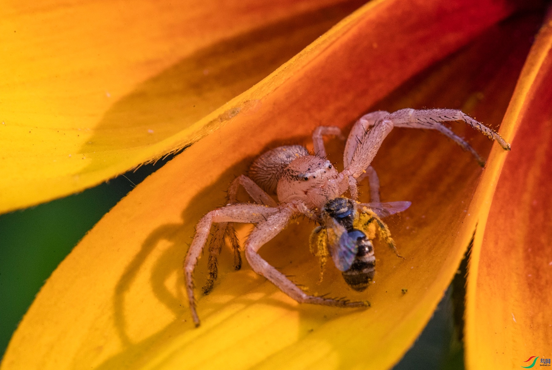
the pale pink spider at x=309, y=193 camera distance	52 millimetres
